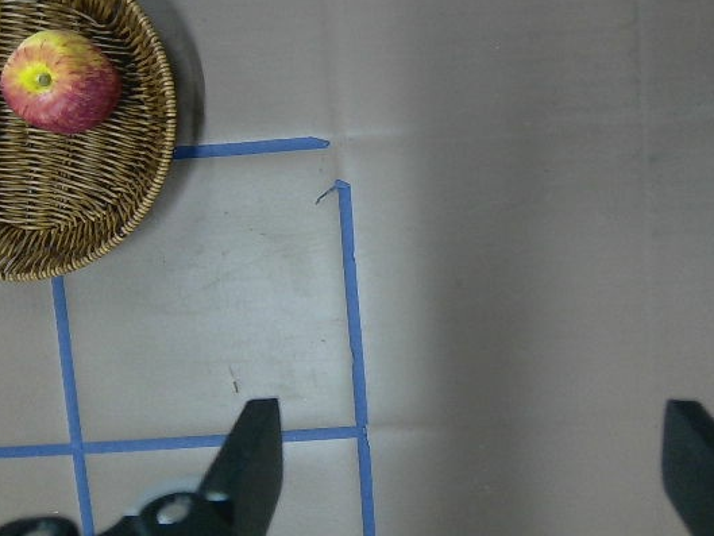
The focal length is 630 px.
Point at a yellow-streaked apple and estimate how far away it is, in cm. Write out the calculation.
Location: (60, 83)
Edge pixels: (24, 119), (97, 47)
Apparent span = sqrt((97 - 24)^2 + (119 - 47)^2) = 103 px
Actual span ≈ 7.0 cm
Depth = focal length * actual span / apparent span = 630 * 7.0 / 103 = 42.8 cm
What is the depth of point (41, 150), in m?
0.492
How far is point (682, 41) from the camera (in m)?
0.484
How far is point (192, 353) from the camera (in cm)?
51.0
